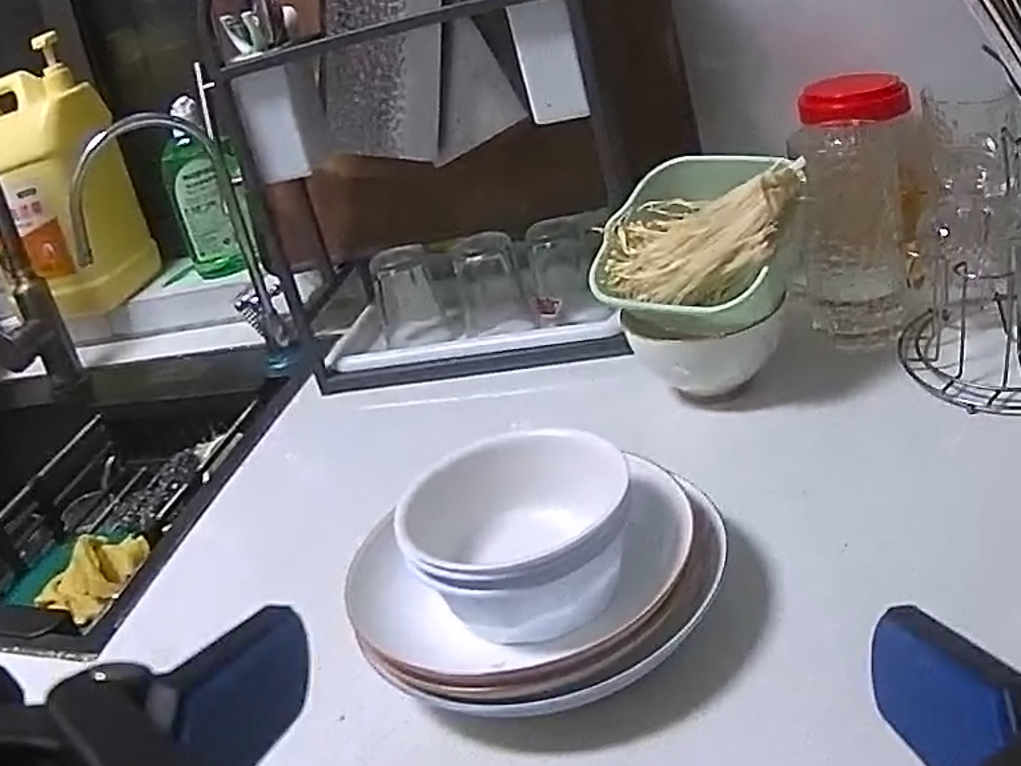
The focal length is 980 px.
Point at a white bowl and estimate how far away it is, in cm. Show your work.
Position in the image: (706, 368)
Opposite edges: (635, 357), (773, 352)
Span in the image = √((773 - 635)² + (357 - 352)²) = 138 px
Physical span ≈ 9.3 cm
Depth = focal length × physical span / span in the image = 980 × 9.3 / 138 = 66.0 cm
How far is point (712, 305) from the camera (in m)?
0.645
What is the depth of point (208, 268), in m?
1.039
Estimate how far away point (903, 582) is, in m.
0.483
